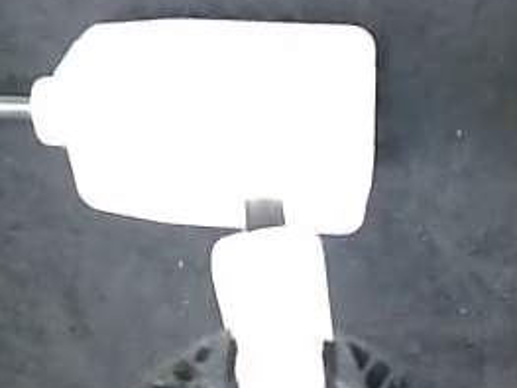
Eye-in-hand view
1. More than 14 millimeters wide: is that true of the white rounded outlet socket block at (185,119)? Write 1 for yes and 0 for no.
1
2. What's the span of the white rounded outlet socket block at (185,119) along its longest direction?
around 55 millimeters
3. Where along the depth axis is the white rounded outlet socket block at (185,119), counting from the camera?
The camera is 140 millimeters from the white rounded outlet socket block at (185,119).
